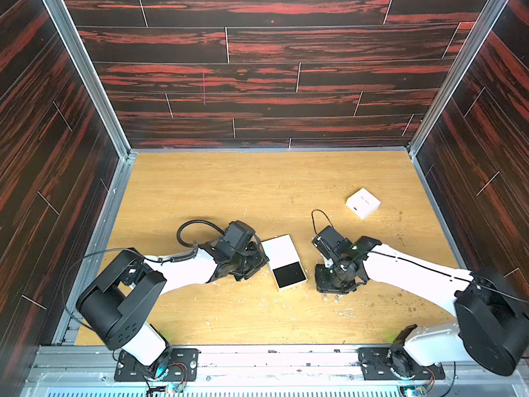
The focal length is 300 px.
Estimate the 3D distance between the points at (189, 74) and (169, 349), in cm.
78.1
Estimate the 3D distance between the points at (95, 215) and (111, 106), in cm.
39.7
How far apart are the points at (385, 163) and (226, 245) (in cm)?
78.1
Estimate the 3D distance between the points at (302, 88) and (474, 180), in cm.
60.1
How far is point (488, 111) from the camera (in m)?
0.856
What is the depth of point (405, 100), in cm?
107.6
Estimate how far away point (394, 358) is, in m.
0.664
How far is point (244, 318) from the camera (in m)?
0.830
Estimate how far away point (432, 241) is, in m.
0.972
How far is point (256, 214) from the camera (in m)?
1.035
